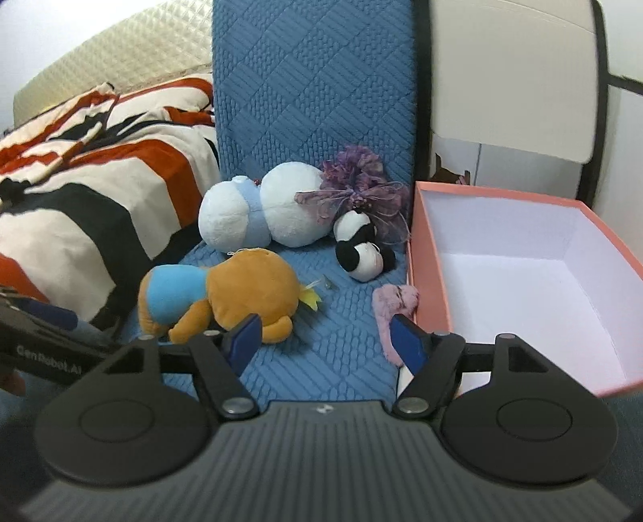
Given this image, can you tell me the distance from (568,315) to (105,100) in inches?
54.53

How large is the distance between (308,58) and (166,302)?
1.340 ft

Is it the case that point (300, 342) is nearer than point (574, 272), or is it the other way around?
point (300, 342)

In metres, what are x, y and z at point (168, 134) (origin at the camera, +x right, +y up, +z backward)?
(-0.343, 0.248, -0.549)

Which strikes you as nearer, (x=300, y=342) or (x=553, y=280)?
(x=300, y=342)

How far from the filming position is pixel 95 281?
1.007 ft

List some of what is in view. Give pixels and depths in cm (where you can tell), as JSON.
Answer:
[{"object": "blue quilted chair", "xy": [314, 100], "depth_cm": 43.6}, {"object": "pink box", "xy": [425, 257]}, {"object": "purple frilly flower", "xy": [357, 188], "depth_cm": 43.1}, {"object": "small panda", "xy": [361, 249], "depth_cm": 38.4}, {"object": "white plush", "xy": [257, 212], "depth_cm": 42.6}, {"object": "brown bear", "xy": [225, 301], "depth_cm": 28.7}]

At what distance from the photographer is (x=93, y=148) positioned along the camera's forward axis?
573 mm

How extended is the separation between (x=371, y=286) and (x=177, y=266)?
0.249 metres

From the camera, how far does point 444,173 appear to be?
996 mm

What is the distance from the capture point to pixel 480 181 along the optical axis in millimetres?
1097

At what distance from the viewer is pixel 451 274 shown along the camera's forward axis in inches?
15.95

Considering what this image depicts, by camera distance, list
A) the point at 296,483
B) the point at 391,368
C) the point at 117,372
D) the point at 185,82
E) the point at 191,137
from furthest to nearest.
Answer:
the point at 185,82, the point at 191,137, the point at 391,368, the point at 117,372, the point at 296,483

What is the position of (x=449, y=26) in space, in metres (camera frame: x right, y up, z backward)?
(0.173, 0.307, -0.299)

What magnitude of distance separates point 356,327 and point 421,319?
0.087 meters

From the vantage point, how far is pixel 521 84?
31.4 centimetres

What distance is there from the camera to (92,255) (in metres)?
0.306

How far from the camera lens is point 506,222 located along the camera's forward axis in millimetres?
399
